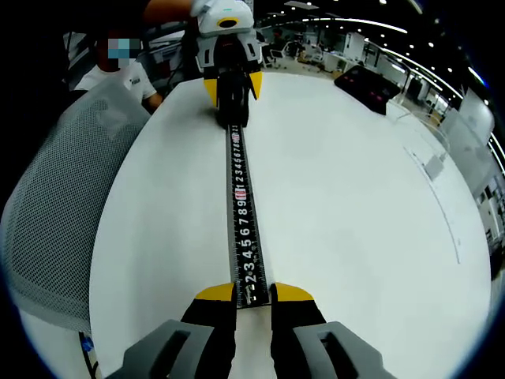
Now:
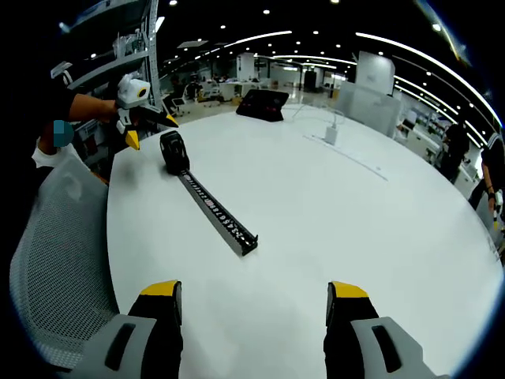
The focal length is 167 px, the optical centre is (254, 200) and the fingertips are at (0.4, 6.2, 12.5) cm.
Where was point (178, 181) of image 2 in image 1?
[224, 137]
